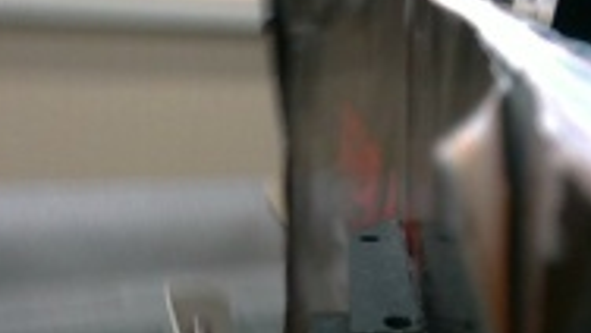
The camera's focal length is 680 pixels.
Prompt: Could you estimate how far the spot at (64, 127) is from the camera, in feet?
Response: approx. 4.6 feet

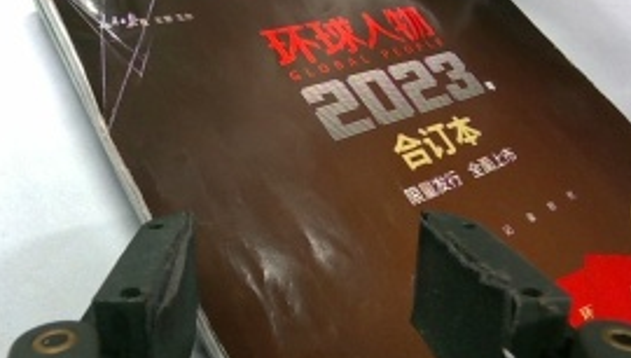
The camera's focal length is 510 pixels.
Prompt: Could you estimate how far the spot at (433, 146) is from the camera, in feet?
Response: approx. 0.6 feet

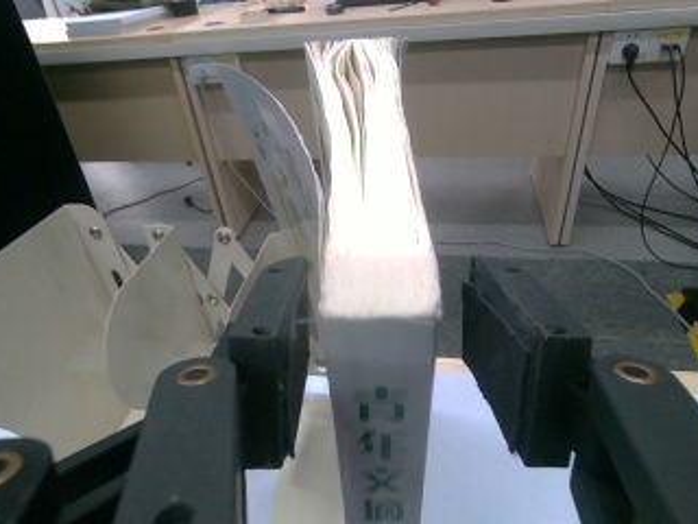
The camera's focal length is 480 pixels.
Prompt: Could you estimate how far the book seen at (376, 306) is from the camera, in feet?
Response: approx. 0.2 feet

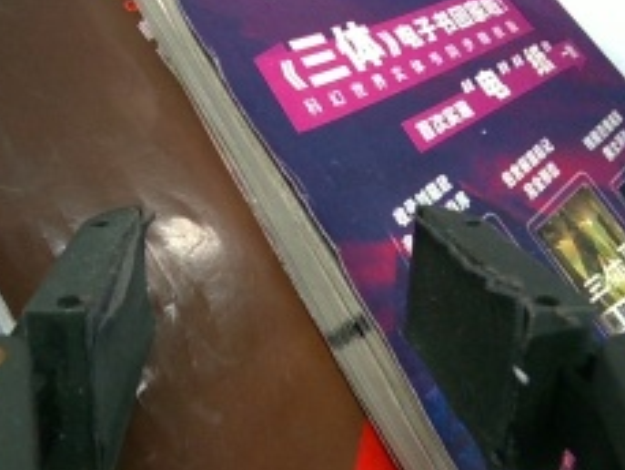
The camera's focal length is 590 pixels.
Prompt: Could you estimate how far the brown book seen at (66, 127) is from the camera, in feet?
Response: approx. 0.4 feet

